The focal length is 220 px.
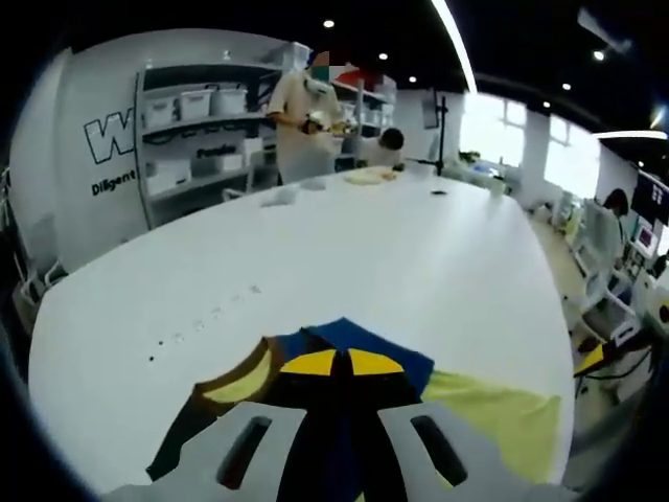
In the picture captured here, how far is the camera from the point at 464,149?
14.261ft

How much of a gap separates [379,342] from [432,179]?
145.5 cm

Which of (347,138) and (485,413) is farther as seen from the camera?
(347,138)

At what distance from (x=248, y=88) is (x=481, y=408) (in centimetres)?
311.8

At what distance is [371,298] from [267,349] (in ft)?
0.622

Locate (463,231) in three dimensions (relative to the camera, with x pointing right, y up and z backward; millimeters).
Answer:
(396, 60, -629)

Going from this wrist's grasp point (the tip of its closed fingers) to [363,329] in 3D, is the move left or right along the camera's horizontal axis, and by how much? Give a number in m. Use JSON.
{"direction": "right", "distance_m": 0.036}

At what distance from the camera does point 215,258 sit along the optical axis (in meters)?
0.458

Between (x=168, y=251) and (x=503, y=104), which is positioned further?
(x=503, y=104)

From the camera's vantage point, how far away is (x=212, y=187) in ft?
6.844

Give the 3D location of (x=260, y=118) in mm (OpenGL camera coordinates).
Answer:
(-982, 1646, -2305)

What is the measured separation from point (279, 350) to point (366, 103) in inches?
173.69

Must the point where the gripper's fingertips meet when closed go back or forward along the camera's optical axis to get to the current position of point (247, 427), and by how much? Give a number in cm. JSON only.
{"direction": "back", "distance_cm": 8.0}

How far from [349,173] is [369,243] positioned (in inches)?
36.34

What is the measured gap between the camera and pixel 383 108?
391.8 centimetres

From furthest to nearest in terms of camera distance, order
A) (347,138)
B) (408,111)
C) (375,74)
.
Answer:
(408,111) > (375,74) > (347,138)

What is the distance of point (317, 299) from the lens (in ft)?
1.183

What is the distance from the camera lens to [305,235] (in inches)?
22.31

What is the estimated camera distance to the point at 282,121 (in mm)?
1151

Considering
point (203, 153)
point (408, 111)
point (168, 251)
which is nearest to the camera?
point (168, 251)

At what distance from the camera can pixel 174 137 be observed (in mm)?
1600

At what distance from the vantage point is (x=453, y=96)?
13.140 feet

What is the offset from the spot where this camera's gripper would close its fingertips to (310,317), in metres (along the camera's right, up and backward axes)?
(-0.040, -0.050, -0.199)

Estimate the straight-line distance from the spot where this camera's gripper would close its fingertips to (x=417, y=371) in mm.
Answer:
167

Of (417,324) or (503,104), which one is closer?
(417,324)

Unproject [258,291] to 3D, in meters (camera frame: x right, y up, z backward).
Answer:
(-0.142, -0.072, -0.371)

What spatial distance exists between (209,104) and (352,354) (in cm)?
219.1
